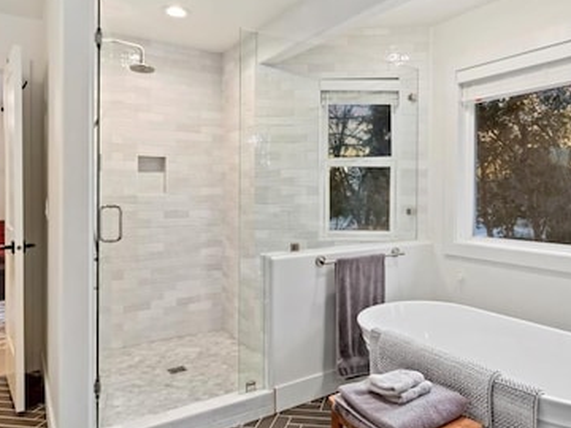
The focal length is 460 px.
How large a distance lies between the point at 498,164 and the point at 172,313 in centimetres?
295

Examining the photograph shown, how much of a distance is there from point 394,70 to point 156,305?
9.01ft

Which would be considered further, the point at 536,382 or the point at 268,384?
the point at 268,384

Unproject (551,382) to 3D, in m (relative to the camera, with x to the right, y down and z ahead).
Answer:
(1.39, 0.88, 2.27)

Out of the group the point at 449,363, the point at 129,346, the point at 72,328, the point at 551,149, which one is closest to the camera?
the point at 449,363

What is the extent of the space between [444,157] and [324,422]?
6.57ft

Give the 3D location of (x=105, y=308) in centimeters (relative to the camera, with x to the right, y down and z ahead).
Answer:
(-97, 51, 264)

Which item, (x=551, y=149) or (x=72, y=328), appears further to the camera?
(x=551, y=149)

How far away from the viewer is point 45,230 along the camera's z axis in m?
3.57

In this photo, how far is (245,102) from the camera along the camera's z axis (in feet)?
10.9

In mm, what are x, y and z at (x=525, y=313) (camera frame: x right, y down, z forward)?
(1508, 618, 2722)

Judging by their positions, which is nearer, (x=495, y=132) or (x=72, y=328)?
(x=72, y=328)

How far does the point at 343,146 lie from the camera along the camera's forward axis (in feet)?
10.7

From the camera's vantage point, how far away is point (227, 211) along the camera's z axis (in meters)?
4.25

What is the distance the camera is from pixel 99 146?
2.47 metres

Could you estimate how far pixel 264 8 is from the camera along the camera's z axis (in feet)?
10.4

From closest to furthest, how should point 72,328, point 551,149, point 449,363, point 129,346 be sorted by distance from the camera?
point 449,363 < point 72,328 < point 551,149 < point 129,346

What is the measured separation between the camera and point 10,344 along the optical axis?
3389mm

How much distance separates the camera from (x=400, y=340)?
7.26ft

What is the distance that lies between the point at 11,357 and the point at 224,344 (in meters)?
1.48

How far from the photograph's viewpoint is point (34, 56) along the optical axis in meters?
3.52

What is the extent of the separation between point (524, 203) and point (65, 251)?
2732 mm

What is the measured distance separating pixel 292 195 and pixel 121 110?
151cm
